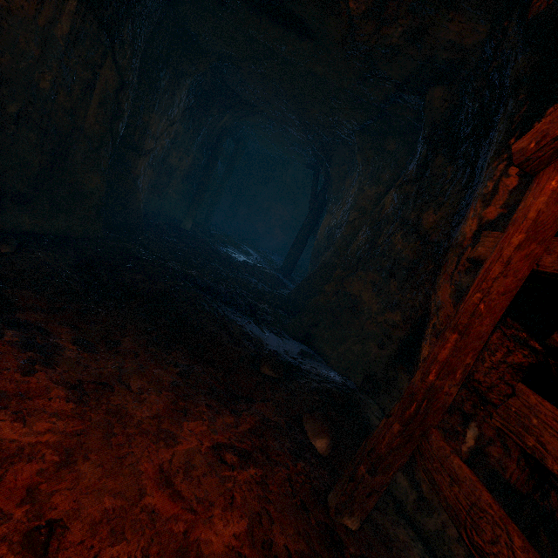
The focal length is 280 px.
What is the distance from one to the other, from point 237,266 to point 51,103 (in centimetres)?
536

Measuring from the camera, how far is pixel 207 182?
394 inches

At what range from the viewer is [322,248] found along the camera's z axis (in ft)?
28.9

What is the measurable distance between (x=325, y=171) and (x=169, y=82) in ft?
17.7

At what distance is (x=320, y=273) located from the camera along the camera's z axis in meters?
6.71

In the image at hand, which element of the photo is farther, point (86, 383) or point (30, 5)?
point (30, 5)

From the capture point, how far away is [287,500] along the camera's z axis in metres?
1.90

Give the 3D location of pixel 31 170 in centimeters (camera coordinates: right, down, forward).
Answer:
(-347, -153, 392)

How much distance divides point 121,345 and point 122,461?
1.39 m

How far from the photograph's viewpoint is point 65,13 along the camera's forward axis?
334 centimetres

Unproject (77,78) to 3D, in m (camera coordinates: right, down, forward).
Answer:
(-2.82, -2.81, 3.90)

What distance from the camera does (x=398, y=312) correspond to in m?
3.76

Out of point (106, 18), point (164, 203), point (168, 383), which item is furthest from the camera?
point (164, 203)

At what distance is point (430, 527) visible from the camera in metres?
2.32

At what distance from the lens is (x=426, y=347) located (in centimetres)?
287

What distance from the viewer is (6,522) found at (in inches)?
50.0

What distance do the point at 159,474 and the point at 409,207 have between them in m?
4.36

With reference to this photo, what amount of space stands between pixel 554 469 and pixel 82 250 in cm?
541

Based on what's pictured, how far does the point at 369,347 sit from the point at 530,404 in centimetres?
269

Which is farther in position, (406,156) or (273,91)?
(273,91)

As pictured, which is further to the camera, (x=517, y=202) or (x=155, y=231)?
(x=155, y=231)

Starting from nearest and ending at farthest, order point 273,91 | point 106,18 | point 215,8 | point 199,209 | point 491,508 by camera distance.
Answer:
1. point 491,508
2. point 106,18
3. point 215,8
4. point 273,91
5. point 199,209

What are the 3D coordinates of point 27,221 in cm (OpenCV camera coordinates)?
(-366, -84, 406)
